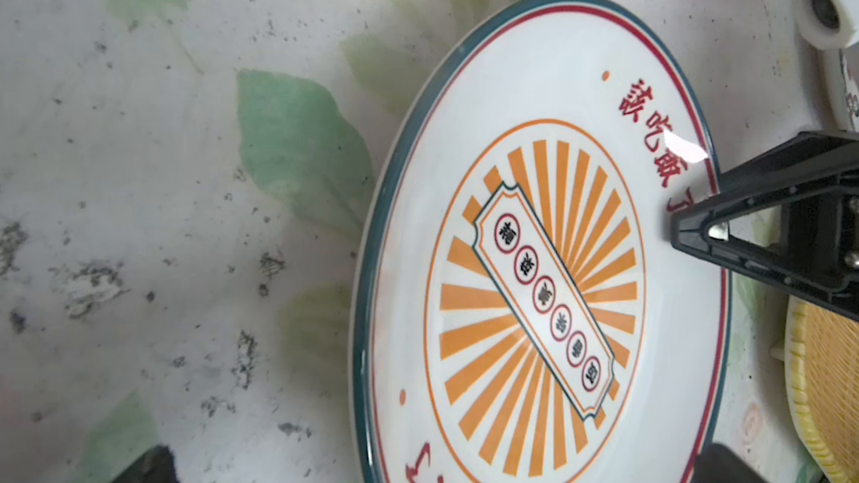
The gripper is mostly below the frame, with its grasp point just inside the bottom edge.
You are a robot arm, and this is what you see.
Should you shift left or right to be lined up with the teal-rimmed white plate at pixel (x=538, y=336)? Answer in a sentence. In this image, the teal-rimmed white plate at pixel (x=538, y=336) sits on the gripper's right.
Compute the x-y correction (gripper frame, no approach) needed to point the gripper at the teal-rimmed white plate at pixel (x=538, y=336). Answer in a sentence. To center the teal-rimmed white plate at pixel (x=538, y=336) on the tool axis, the gripper moves 1.3 inches right and 1.5 inches down.
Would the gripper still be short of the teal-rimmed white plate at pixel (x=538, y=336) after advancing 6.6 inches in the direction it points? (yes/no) no
